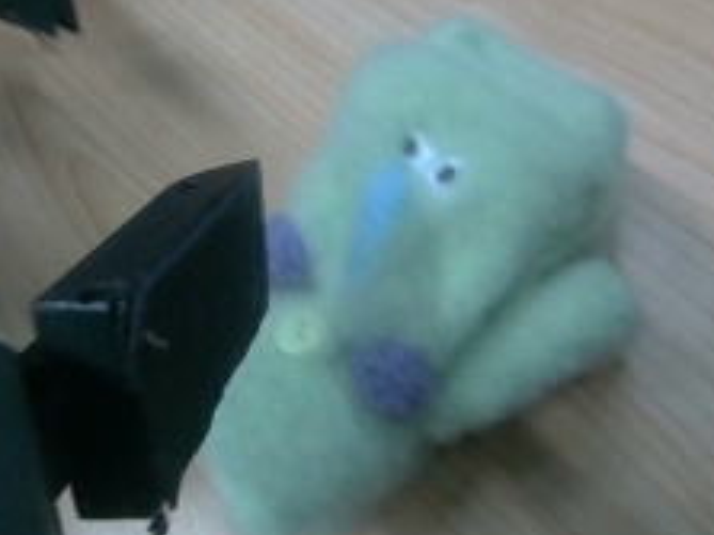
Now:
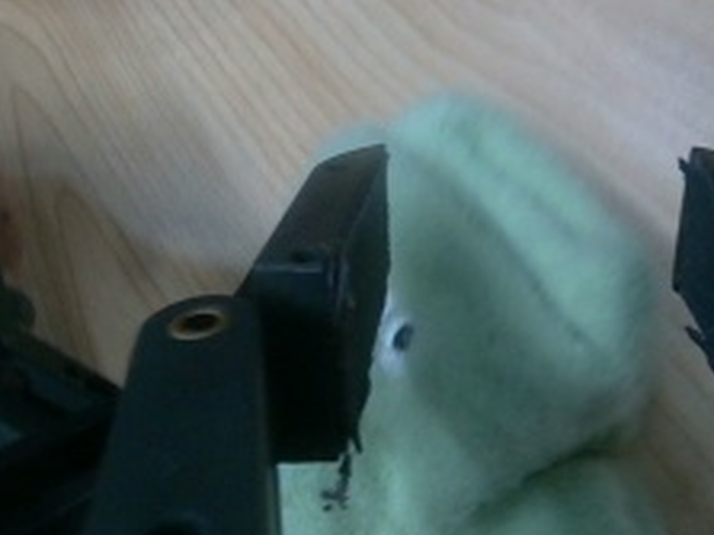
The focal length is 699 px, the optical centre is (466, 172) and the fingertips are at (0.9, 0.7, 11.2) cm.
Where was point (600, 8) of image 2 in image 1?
out of view
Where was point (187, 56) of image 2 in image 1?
[185, 45]
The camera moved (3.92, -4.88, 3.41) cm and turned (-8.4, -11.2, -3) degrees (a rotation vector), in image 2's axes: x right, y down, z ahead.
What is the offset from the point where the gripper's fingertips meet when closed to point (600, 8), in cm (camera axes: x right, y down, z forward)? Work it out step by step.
In image 1: out of view, so can't triangulate
Depth: about 18.5 cm
Right of the camera = (x - centre x) * depth / focal length = (600 - 466) * 18.5 / 699 = 3.5 cm
Down from the camera = (y - centre y) * depth / focal length = (8 - 172) * 18.5 / 699 = -4.3 cm
Offset = (right, down, depth) - fingertips = (3.5, -4.3, 18.5) - (0.9, 0.7, 11.2) = (2.6, -5.0, 7.3) cm
Between the fingers? no
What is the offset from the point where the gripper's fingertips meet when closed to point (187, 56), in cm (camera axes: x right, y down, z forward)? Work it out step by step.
In image 1: (185, 45)
Lens distortion: small
Corrected for the turn = (185, 45) rotated by (8.4, 11.2, 3) degrees = (336, -65)
Disparity in x = 336 - 187 = 149 px
Pixels from centre = 336 - 466 = -130 px
Depth = (focal length * move right - pixels from centre * move ahead) / disparity = (699 * 3.92 - (-130) * 3.41) / 149 = (2740.08 - (-443.3)) / 149 = 3183.38 / 149 = 21.4 cm
Right of the camera = (x - centre x) * depth / focal length = (187 - 466) * 21.4 / 699 = -8.5 cm
Down from the camera = (y - centre y) * depth / focal length = (56 - 172) * 21.4 / 699 = -3.6 cm
Offset = (right, down, depth) - fingertips = (-8.5, -3.6, 21.4) - (0.9, 0.7, 11.2) = (-9.4, -4.3, 10.2) cm
Between the fingers? no
